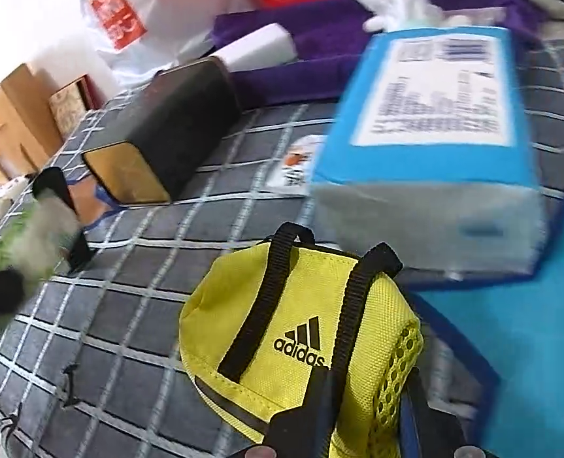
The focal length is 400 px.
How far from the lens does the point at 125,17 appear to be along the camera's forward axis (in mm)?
462

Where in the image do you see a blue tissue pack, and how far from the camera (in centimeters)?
(436, 119), 15.6 centimeters

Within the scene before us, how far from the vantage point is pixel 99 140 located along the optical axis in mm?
290

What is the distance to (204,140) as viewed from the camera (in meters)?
0.317

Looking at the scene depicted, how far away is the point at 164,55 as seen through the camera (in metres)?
0.514

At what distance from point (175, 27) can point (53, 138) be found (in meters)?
0.655

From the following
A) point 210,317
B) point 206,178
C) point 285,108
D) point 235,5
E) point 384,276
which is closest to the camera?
point 384,276

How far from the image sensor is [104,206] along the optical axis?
34.4 cm

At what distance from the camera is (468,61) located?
183 millimetres

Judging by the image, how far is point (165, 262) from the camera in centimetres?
25.1

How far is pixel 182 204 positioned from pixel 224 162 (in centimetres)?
4.7

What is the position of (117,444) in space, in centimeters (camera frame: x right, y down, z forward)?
(-9.0, 10.4, 17.3)

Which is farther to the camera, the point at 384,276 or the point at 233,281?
the point at 233,281

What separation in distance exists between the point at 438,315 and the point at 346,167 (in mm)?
71

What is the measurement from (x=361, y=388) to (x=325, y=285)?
0.153 feet

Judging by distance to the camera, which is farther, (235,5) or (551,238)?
(235,5)

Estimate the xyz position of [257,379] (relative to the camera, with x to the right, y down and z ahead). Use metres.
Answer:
(-0.010, 0.053, 0.138)

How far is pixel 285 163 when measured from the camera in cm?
26.1
